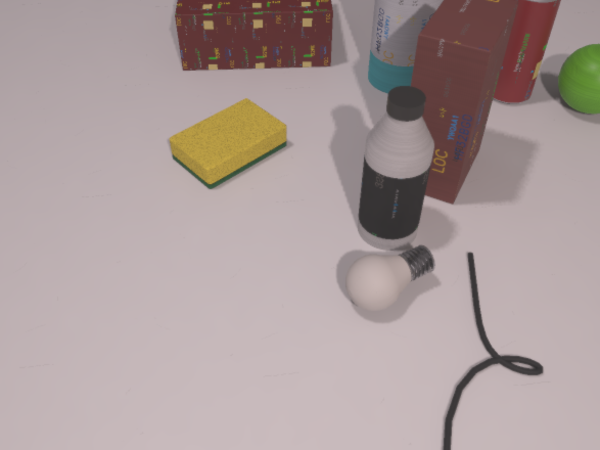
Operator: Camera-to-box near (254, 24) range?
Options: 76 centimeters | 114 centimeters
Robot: 76 centimeters
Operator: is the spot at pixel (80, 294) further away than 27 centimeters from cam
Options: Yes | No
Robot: Yes
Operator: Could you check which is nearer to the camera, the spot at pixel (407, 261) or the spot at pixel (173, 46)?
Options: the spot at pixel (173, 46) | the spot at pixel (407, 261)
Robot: the spot at pixel (407, 261)
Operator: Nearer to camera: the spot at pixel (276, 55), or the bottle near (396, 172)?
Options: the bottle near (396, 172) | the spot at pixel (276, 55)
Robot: the bottle near (396, 172)
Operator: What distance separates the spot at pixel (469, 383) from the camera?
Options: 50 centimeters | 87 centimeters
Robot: 50 centimeters
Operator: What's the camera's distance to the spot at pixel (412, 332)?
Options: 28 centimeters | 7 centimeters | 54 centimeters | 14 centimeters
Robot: 54 centimeters
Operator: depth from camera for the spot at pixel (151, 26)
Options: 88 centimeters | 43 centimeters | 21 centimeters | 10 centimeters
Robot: 88 centimeters
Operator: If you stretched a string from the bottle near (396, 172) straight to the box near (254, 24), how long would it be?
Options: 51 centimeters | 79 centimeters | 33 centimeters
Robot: 33 centimeters
